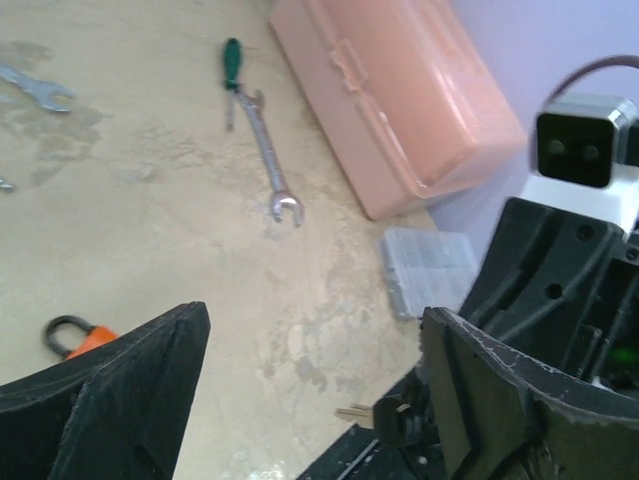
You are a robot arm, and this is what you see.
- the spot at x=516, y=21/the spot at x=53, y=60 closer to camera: the spot at x=53, y=60
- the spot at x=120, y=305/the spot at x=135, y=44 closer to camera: the spot at x=120, y=305
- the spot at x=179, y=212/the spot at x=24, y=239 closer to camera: the spot at x=24, y=239
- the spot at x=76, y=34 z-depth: 20 inches
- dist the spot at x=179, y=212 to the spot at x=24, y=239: 6 inches
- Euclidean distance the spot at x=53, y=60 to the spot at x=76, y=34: 2 inches
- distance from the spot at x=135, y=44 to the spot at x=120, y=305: 13 inches
